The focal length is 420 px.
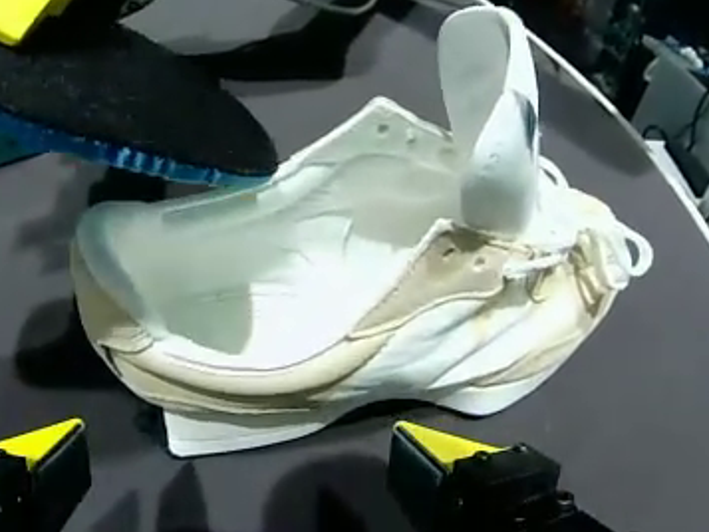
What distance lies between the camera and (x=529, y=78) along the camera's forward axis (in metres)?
0.096

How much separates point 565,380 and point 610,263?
8.7 cm

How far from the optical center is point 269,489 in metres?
0.173

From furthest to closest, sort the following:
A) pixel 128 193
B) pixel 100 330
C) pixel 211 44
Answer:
pixel 211 44 → pixel 128 193 → pixel 100 330

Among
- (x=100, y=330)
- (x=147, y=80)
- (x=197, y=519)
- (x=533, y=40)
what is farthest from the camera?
(x=533, y=40)

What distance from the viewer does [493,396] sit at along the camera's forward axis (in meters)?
0.196

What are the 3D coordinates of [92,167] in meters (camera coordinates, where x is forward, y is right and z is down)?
(0.280, -0.203, -0.081)

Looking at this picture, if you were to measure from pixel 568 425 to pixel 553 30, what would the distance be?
279.2 cm

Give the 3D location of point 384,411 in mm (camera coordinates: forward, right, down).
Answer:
(202, 17, 72)

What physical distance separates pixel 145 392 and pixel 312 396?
2.45 inches

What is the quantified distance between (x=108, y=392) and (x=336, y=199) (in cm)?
15.3

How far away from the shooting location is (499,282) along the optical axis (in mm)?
146

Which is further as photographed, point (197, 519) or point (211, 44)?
point (211, 44)

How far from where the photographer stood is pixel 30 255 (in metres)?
0.227

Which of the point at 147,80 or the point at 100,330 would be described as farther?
the point at 100,330

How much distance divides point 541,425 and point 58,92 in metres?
0.248

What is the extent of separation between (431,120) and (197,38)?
11.39 inches

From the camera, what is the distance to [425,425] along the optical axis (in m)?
0.200

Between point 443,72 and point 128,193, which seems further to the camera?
point 128,193

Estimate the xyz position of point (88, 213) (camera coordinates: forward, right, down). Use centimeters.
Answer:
(10.8, -7.9, -1.7)

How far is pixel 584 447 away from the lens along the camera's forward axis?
200 millimetres

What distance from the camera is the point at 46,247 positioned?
0.763ft

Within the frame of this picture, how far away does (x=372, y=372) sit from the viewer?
0.139m
